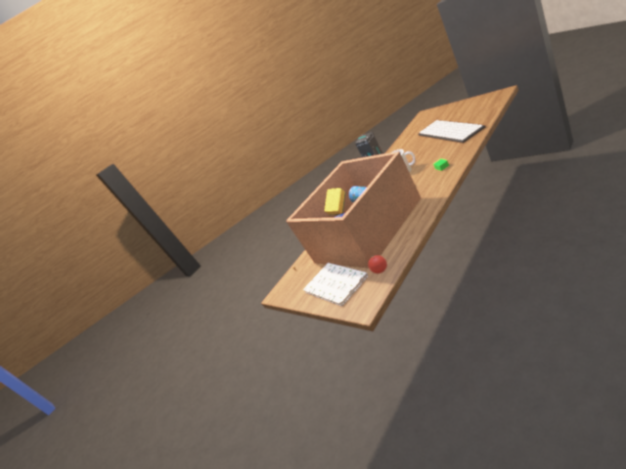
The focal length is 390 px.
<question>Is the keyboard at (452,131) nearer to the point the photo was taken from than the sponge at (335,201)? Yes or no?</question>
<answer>No</answer>
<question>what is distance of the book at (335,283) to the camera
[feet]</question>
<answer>4.5 ft</answer>
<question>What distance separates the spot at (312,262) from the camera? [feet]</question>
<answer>5.3 ft</answer>
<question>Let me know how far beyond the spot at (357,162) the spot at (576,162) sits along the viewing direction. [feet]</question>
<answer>2.0 ft</answer>
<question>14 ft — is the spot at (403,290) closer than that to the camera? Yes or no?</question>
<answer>Yes</answer>
